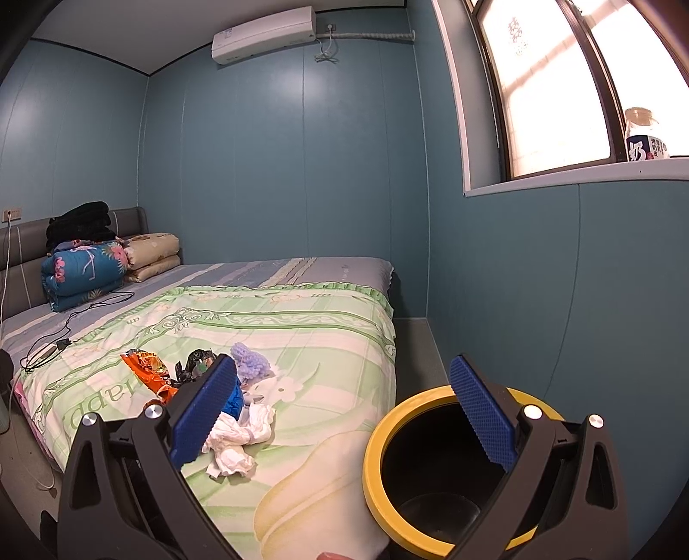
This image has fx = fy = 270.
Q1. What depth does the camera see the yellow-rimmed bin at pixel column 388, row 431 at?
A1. 0.28 m

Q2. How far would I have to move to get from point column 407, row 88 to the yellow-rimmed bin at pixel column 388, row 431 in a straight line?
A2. 2.04 m

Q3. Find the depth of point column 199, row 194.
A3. 1.94 m

